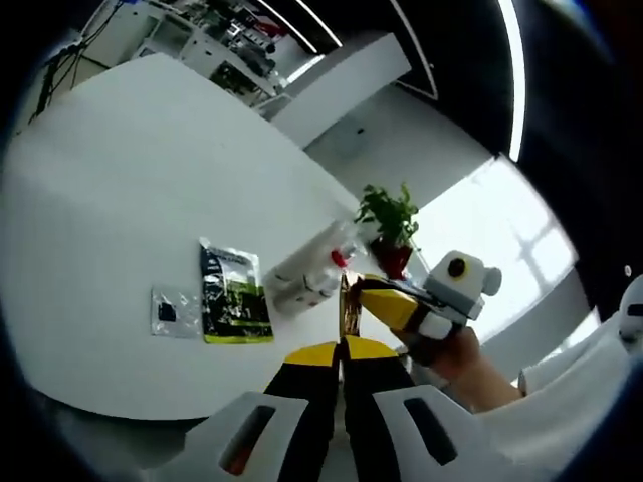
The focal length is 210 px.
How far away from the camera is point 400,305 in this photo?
153mm

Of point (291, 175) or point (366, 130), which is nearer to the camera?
point (291, 175)

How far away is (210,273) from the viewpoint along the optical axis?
0.905 ft

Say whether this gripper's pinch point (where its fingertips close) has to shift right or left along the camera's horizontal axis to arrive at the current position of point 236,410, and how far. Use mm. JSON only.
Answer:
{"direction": "left", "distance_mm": 25}

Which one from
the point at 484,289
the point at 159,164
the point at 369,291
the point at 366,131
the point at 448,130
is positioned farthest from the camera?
the point at 366,131

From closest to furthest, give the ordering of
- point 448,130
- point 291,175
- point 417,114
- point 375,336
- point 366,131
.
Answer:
point 375,336, point 291,175, point 448,130, point 417,114, point 366,131

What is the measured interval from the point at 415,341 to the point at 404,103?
3.793m

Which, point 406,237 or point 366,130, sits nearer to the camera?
point 406,237

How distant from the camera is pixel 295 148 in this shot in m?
1.155

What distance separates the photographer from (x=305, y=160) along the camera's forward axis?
116.9 centimetres

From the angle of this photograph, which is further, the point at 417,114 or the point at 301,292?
the point at 417,114

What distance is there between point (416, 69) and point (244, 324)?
437.2cm

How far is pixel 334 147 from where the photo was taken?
11.166 feet

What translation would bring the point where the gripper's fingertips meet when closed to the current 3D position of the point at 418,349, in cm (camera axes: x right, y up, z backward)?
(11.3, -8.0, -9.0)

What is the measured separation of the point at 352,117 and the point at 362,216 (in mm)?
3073

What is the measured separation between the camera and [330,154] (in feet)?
11.226

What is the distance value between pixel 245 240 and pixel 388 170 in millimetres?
2807

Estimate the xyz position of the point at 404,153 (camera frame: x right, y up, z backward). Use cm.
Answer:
(111.5, 125.2, -271.5)

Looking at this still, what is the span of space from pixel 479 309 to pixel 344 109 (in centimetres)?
317.5

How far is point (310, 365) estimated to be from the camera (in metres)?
0.079

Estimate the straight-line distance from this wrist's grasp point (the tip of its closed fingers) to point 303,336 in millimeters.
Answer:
271

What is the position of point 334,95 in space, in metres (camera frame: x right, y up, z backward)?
(0.108, 1.992, -2.439)

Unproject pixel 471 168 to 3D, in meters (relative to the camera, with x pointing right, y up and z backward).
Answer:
(1.867, 0.934, -2.153)

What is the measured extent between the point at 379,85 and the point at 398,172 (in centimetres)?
135.6

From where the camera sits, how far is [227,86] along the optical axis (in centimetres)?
224.2

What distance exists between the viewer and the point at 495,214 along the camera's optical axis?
6.231 feet

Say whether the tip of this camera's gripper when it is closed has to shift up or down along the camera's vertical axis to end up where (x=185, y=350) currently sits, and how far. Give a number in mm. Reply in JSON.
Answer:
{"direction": "down", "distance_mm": 76}
